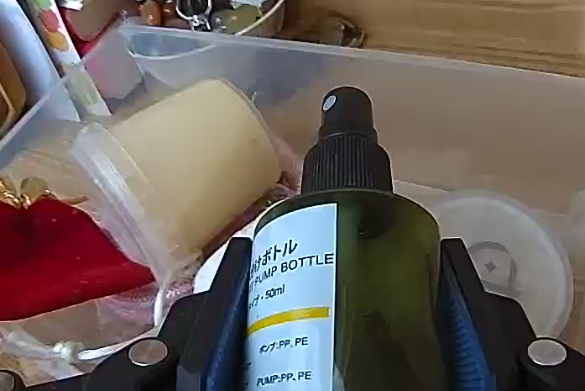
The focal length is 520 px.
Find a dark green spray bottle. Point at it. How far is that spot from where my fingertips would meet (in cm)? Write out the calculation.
Where the fingertips would meet: pixel (346, 269), depth ~ 12.9 cm
Dark green spray bottle: pixel (347, 389), depth ~ 7.5 cm
Forward = object depth - fingertip depth = 7.5 - 12.9 = -5.4 cm
Right of the fingertips ~ 0.0 cm
Down from the fingertips ~ 0.5 cm
Straight-line distance = sqrt(forward**2 + right**2 + down**2) = sqrt((-5.4)**2 + 0.0**2 + 0.5**2) = 5.4 cm
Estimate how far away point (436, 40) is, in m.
0.329
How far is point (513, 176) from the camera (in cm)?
21.8
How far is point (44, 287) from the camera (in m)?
0.151
